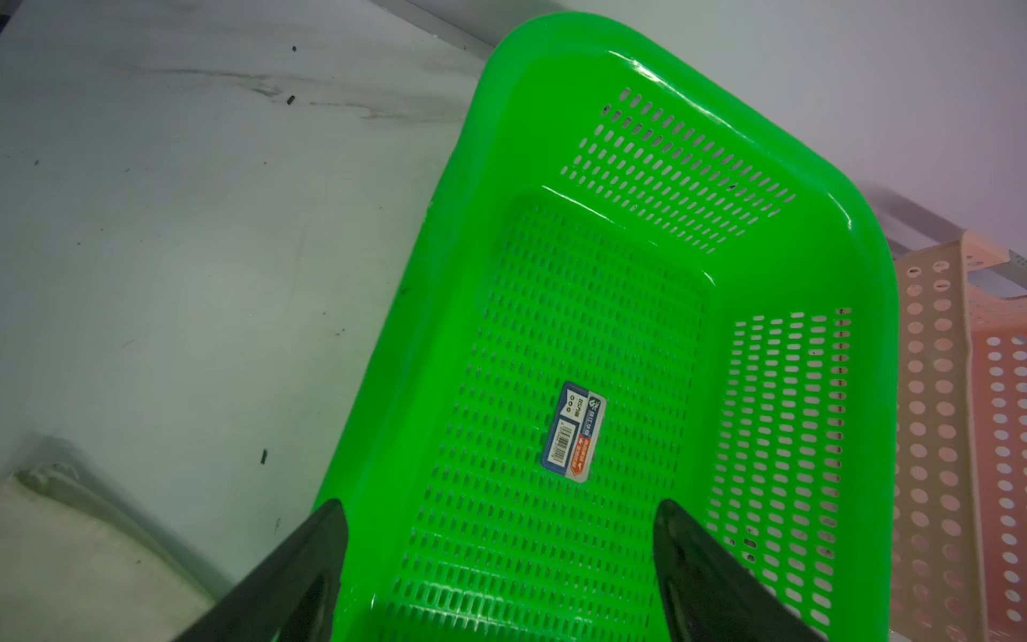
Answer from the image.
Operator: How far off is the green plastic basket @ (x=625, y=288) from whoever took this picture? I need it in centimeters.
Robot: about 26.6 centimeters
